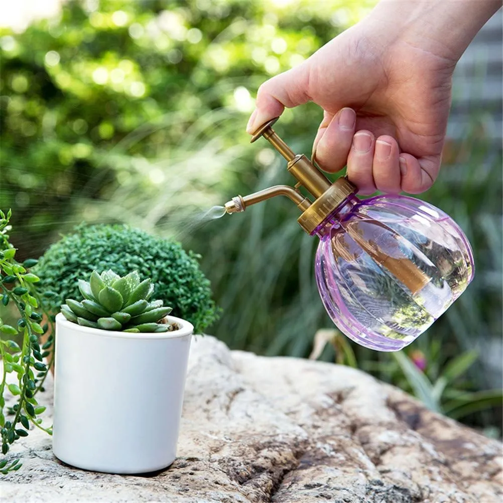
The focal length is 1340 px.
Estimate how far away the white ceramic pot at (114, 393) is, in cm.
66.5
